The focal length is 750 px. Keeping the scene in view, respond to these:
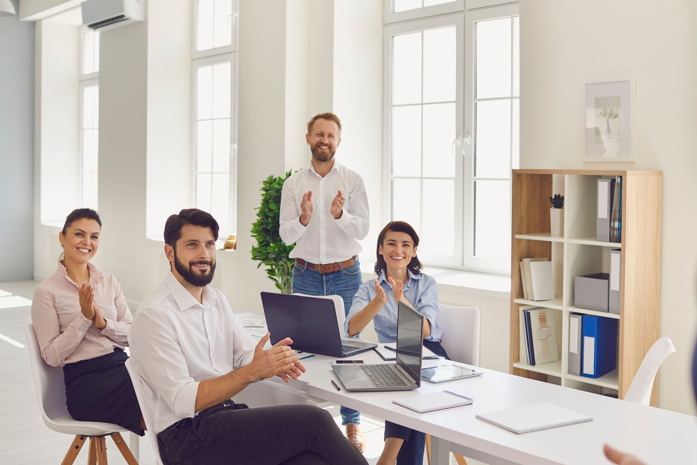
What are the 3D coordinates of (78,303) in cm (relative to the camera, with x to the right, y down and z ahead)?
(-114, 30, 315)

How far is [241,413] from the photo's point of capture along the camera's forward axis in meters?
2.42

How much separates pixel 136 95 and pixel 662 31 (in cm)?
577

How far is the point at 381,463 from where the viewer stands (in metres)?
3.00

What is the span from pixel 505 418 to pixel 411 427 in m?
0.27

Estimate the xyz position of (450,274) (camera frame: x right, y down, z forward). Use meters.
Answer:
(0.70, 0.29, 5.14)

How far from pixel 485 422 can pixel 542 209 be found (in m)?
2.16

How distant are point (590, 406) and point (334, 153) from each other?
253 centimetres

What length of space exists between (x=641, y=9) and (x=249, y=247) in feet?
11.7

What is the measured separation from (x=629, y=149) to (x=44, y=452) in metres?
3.45

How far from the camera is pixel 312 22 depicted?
19.0ft

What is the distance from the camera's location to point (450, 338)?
3.45 metres

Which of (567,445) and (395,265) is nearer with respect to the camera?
(567,445)

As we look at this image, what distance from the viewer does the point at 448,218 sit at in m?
5.38

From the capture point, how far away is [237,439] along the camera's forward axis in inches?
92.8

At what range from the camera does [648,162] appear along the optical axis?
12.3 feet

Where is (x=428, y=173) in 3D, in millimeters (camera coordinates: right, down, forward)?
(588, -432, 5501)

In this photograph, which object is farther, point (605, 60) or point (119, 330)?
point (605, 60)

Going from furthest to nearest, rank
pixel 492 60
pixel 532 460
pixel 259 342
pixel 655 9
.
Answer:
pixel 492 60, pixel 655 9, pixel 259 342, pixel 532 460

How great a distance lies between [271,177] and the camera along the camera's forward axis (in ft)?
17.3

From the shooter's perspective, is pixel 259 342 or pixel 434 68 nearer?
pixel 259 342

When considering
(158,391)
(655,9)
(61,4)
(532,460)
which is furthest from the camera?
(61,4)

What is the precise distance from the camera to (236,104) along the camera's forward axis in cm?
743
